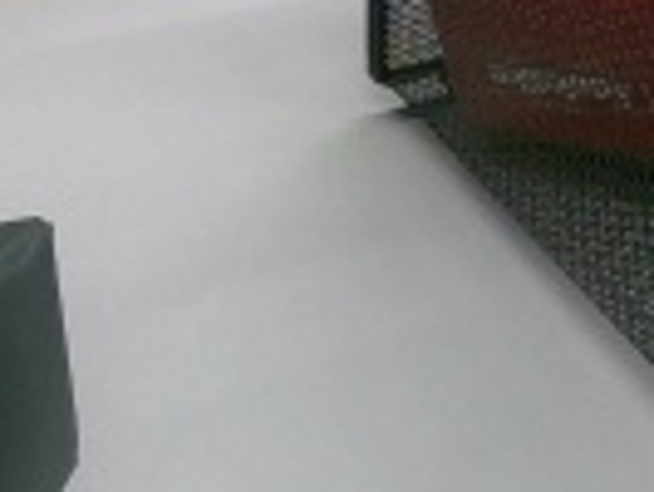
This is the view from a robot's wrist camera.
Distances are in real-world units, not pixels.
* **spatial distance the point at (504, 31) to the point at (587, 337):** 84 mm
* **depth to the point at (233, 287):** 279 mm
* **the point at (572, 150) camera distance:** 280 mm
* **distance camera to the point at (22, 273):** 89 mm
* **the point at (572, 150) distance from the point at (612, 396):** 71 mm
* **the point at (41, 76) range from camera:** 365 mm
* **the point at (504, 31) or the point at (612, 396) in front:** the point at (612, 396)
